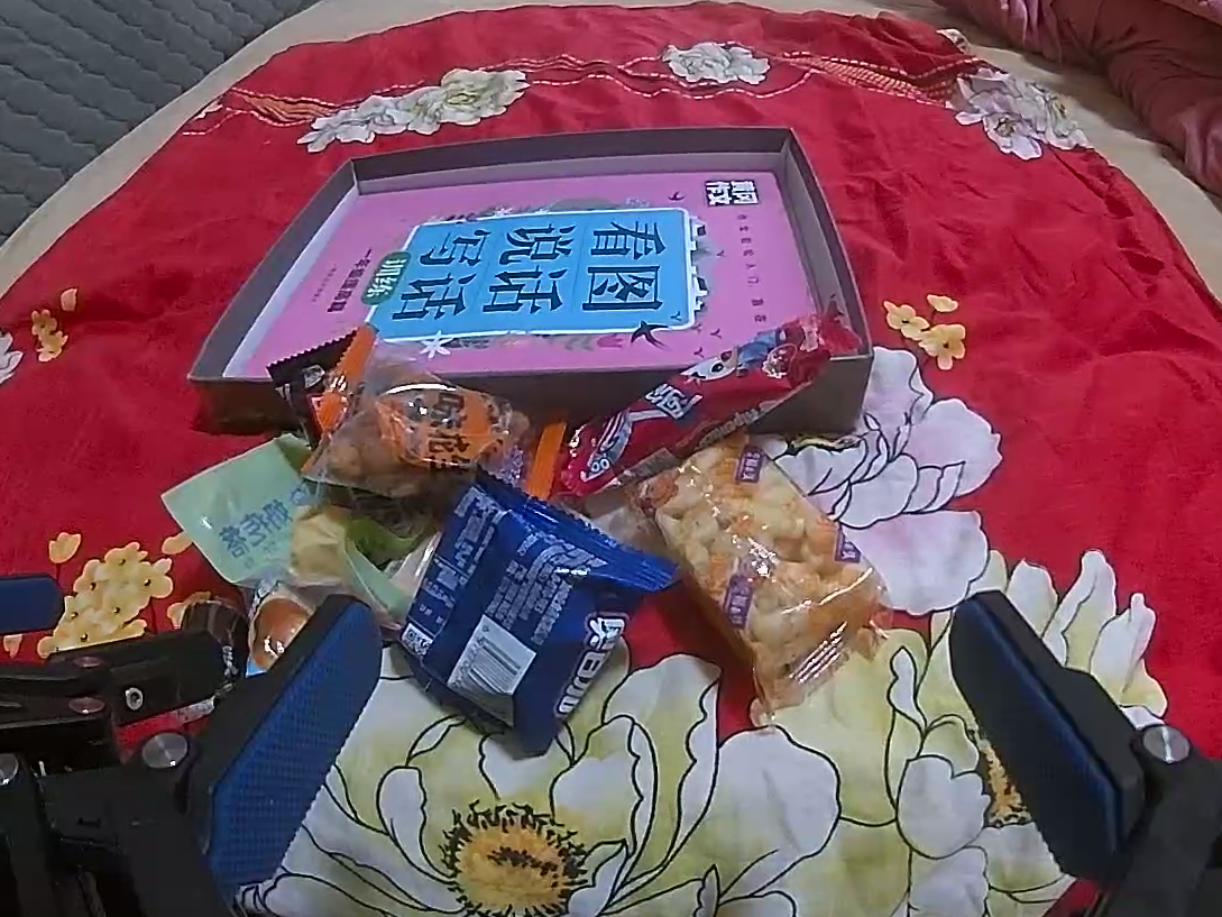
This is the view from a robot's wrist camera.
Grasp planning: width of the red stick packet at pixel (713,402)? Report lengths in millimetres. ~26 mm.
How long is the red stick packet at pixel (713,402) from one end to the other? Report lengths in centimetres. ~11.5 cm.
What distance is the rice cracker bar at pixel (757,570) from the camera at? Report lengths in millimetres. ~196 mm.
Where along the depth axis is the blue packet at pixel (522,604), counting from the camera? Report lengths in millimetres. ~179 mm.
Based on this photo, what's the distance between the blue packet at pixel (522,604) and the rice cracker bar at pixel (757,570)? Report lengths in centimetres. ~6.8 cm.
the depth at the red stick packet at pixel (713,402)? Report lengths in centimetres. ~22.8 cm.
